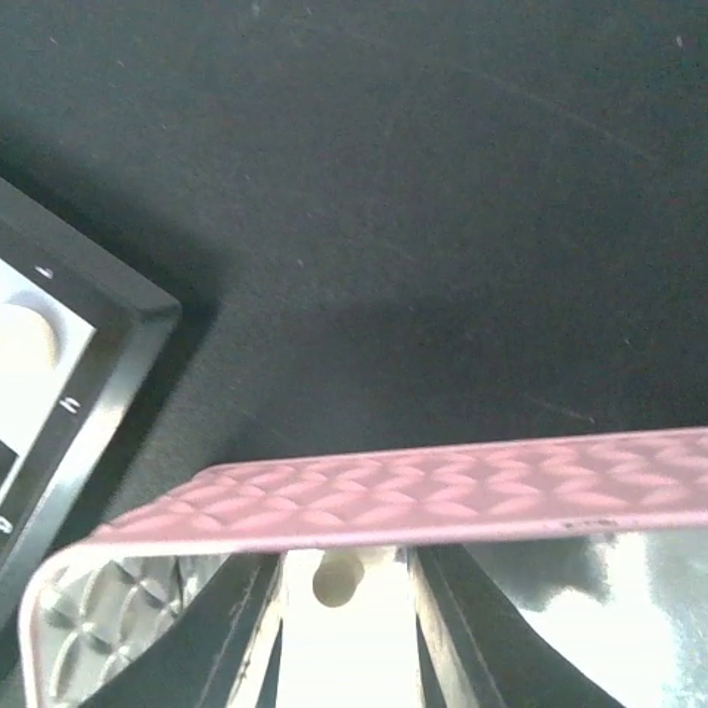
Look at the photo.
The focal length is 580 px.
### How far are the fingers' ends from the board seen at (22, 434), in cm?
7.4 centimetres

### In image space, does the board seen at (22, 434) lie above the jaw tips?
yes

